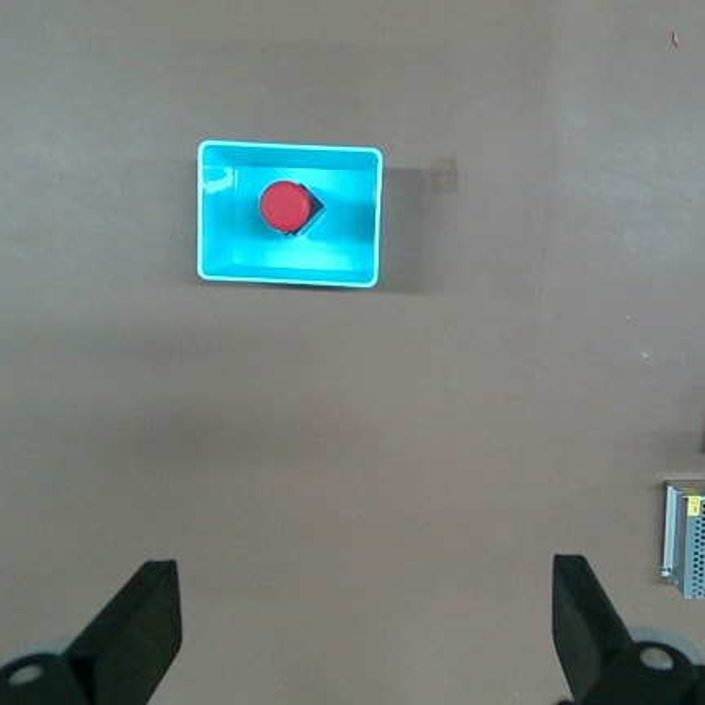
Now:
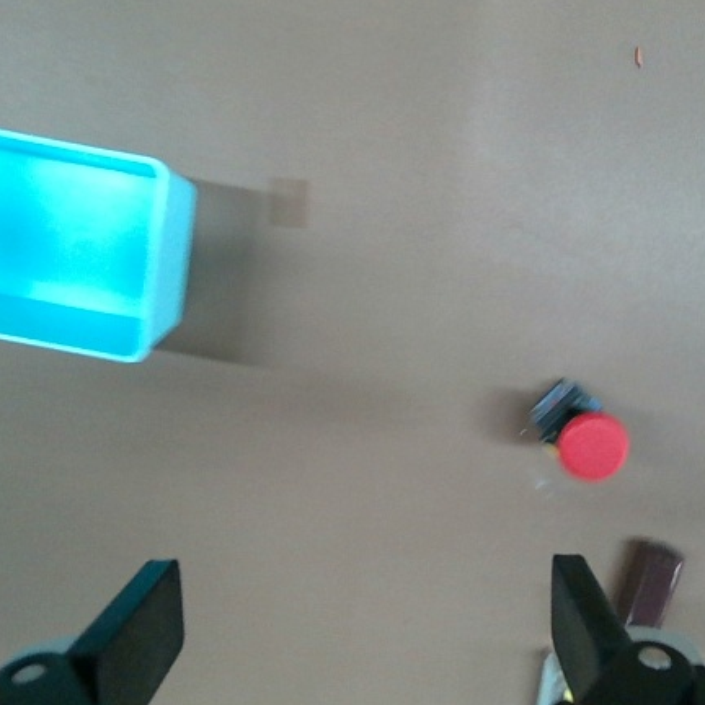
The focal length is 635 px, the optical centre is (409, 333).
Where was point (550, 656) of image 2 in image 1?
[670, 487]
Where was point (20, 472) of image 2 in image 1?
[270, 394]
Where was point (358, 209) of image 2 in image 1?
[493, 172]
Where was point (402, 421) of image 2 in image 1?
[540, 320]
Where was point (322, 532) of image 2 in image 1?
[490, 412]
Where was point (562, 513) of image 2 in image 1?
[664, 374]
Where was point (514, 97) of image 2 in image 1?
[592, 79]
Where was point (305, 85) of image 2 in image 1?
[448, 92]
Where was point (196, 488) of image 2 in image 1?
[397, 390]
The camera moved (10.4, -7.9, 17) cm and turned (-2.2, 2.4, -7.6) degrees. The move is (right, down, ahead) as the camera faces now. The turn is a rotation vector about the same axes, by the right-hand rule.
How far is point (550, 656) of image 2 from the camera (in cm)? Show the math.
Match in image 1: (670, 487)
Lens distortion: small
Without the rotation = (670, 487) rotated by (2.2, -2.4, 7.6) degrees = (617, 490)
Shift in y = 490 − 656 = -166 px
Pixels from centre = 490 − 333 = 157 px
Depth = (focal length × move down − pixels from centre × move ahead) ÷ shift = (635 × (-7.9) − 157 × 17) ÷ (-166) = (-5016.5 − 2669) ÷ (-166) = -7685.5 ÷ (-166) = 46.3 cm
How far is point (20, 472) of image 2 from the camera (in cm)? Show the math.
Match in image 1: (270, 394)
Lens distortion: small
Without the rotation = (270, 394) rotated by (2.2, -2.4, 7.6) degrees = (237, 349)
Shift in x = 237 − 20 = 217 px
Pixels from centre = 237 − 409 = -172 px
Depth = (focal length × move right − pixels from centre × move ahead) ÷ shift = (635 × 10.4 − (-172) × 17) ÷ 217 = (6604 − (-2924)) ÷ 217 = 9528 ÷ 217 = 43.9 cm
